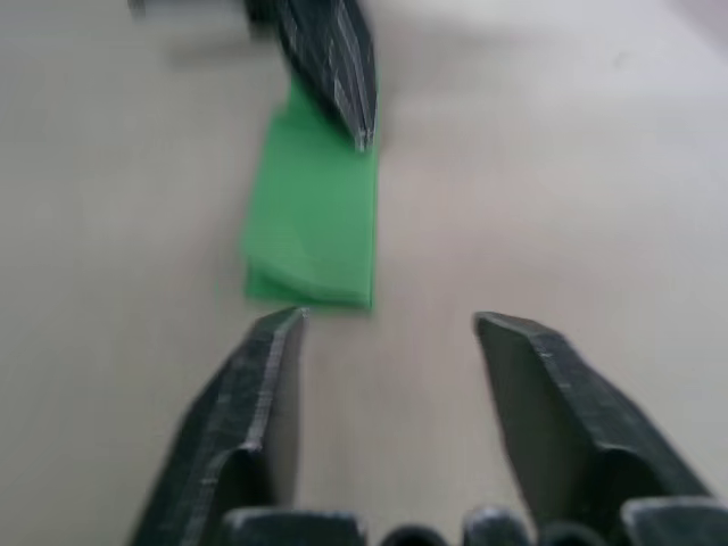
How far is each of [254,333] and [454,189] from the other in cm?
10.2

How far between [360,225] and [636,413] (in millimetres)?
93

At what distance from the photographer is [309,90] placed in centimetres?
15.6

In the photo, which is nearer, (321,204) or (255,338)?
(255,338)

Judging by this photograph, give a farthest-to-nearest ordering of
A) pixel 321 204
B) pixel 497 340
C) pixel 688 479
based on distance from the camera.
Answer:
pixel 321 204, pixel 497 340, pixel 688 479

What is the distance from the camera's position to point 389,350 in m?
0.120

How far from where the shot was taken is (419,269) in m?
0.138

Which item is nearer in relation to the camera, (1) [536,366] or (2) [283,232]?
(1) [536,366]

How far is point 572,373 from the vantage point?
0.069 meters

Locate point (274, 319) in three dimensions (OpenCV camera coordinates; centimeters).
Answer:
(-1.8, 1.0, 8.7)

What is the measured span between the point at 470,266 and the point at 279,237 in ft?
0.195

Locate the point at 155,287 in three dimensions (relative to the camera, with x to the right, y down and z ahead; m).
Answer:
(-0.059, 0.005, 0.124)

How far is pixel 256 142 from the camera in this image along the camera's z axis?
16.1 cm

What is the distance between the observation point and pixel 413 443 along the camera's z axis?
0.342ft

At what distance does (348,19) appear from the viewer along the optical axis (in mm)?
158

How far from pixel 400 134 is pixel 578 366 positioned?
0.122m

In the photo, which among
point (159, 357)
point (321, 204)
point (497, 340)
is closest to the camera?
point (497, 340)

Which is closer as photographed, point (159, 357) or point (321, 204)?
point (159, 357)

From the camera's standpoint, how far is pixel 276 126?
16.1cm

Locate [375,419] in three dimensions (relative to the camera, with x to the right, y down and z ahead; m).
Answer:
(0.003, 0.036, 0.107)

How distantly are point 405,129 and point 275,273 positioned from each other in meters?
0.082

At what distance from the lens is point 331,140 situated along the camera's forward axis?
0.158 metres

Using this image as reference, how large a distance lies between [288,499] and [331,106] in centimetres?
12.5
